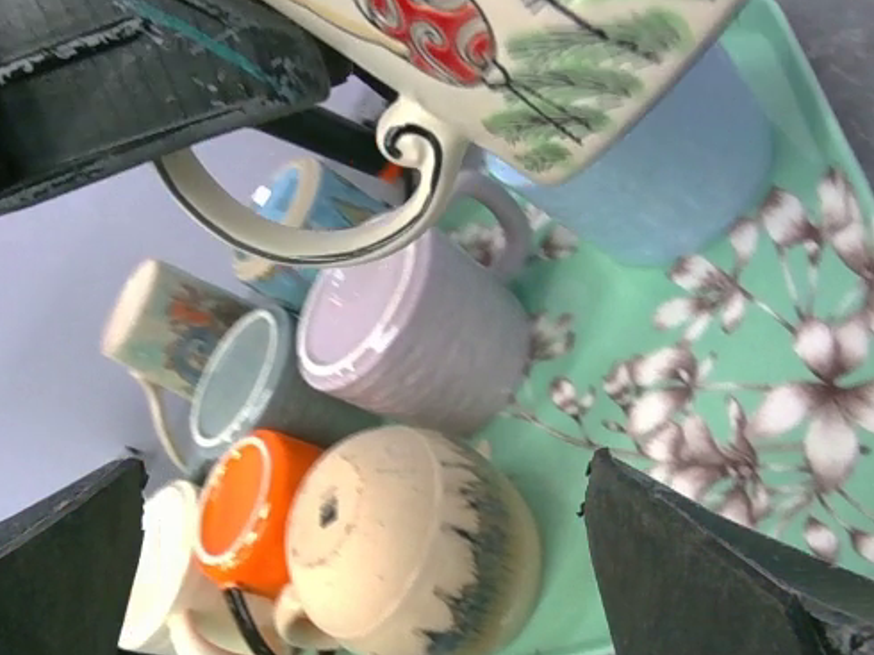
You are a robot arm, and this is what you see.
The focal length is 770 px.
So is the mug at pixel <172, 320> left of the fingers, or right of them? left
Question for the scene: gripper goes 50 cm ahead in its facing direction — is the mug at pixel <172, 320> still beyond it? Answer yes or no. no
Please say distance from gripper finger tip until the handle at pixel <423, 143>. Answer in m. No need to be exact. ~0.07 m
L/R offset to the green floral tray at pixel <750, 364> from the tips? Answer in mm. 149 mm to the right
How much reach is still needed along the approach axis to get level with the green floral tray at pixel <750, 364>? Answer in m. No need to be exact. ~0.11 m
